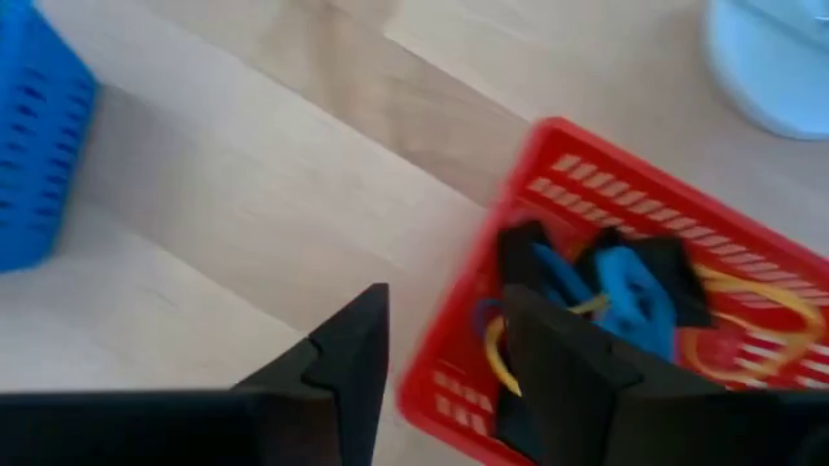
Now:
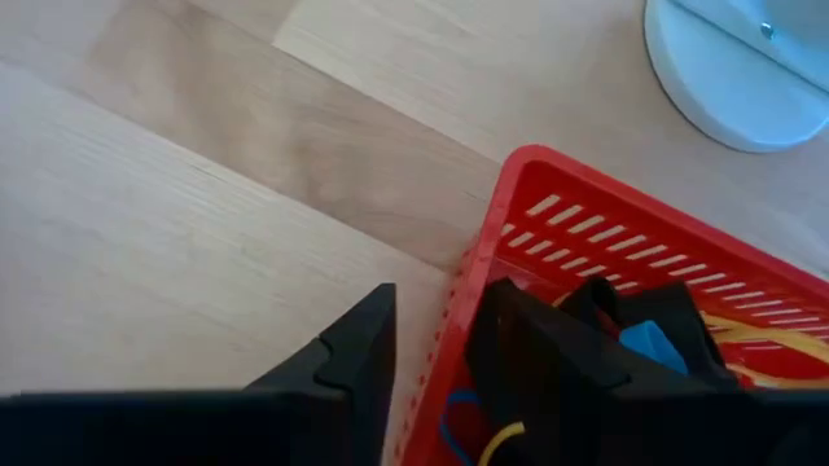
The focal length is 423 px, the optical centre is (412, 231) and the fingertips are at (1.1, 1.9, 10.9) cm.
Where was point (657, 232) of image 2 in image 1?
[656, 193]
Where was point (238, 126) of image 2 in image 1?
[354, 92]
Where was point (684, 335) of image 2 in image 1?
[670, 276]
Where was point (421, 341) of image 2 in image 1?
[462, 257]
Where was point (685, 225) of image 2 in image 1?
[683, 192]
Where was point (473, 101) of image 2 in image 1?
[531, 82]
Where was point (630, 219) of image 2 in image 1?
[633, 180]
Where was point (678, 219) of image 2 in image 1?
[676, 186]
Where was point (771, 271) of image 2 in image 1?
[760, 238]
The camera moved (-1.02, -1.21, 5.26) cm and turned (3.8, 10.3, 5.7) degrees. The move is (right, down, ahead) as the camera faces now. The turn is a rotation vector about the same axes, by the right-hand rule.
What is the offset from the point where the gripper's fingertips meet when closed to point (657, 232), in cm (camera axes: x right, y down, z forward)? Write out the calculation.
Same point in image 1: (656, 193)
Lens distortion: small
Without the rotation = (656, 193) rotated by (-3.8, -10.3, -5.7) degrees = (559, 205)
Shift in x = 559 - 657 = -98 px
Pixels from centre = 559 - 412 = 147 px
Depth = (focal length * move right - pixels from centre * move ahead) / shift = (423 * (-1.02) - 147 * 5.26) / (-98) = (-431.46 - 773.22) / (-98) = -1204.68 / (-98) = 12.3 cm
Right of the camera = (x - centre x) * depth / focal length = (657 - 412) * 12.3 / 423 = 7.1 cm
Down from the camera = (y - centre y) * depth / focal length = (232 - 231) * 12.3 / 423 = 0.0 cm
From the fingertips = (right, down, depth) - fingertips = (7.1, 0.0, 12.3) - (1.1, 1.9, 10.9) = (6.0, -1.9, 1.4) cm
If I closed now, would that point be between the fingertips? no
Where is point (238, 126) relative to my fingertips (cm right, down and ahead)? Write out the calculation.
Same point in image 1: (354, 92)
Lens distortion: small
Without the rotation = (354, 92) rotated by (-3.8, -10.3, -5.7) degrees = (263, 127)
Shift in x = 263 - 238 = 25 px
Pixels from centre = 263 - 412 = -149 px
Depth = (focal length * move right - pixels from centre * move ahead) / shift = (423 * (-1.02) - (-149) * 5.26) / 25 = (-431.46 - (-783.74)) / 25 = 352.28 / 25 = 14.1 cm
Right of the camera = (x - centre x) * depth / focal length = (238 - 412) * 14.1 / 423 = -5.8 cm
Down from the camera = (y - centre y) * depth / focal length = (126 - 231) * 14.1 / 423 = -3.5 cm
From the fingertips = (right, down, depth) - fingertips = (-5.8, -3.5, 14.1) - (1.1, 1.9, 10.9) = (-6.9, -5.4, 3.2) cm
If I closed now, would that point be between the fingertips? no
